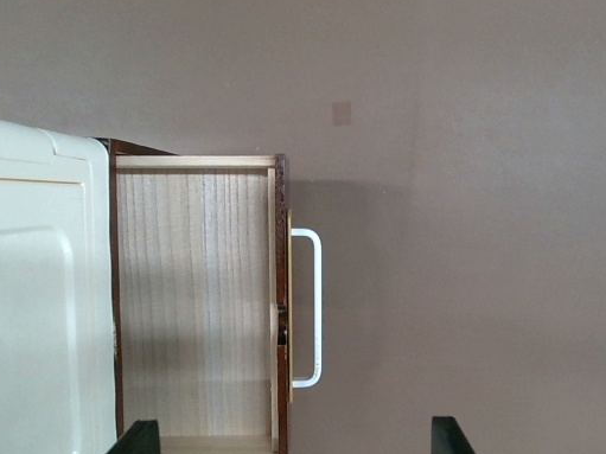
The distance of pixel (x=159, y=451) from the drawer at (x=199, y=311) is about 0.340 meters.
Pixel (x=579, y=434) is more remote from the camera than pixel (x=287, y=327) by 0.149 meters.
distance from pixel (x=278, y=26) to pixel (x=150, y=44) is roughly 0.164 meters
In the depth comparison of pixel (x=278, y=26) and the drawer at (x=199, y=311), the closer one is the drawer at (x=199, y=311).
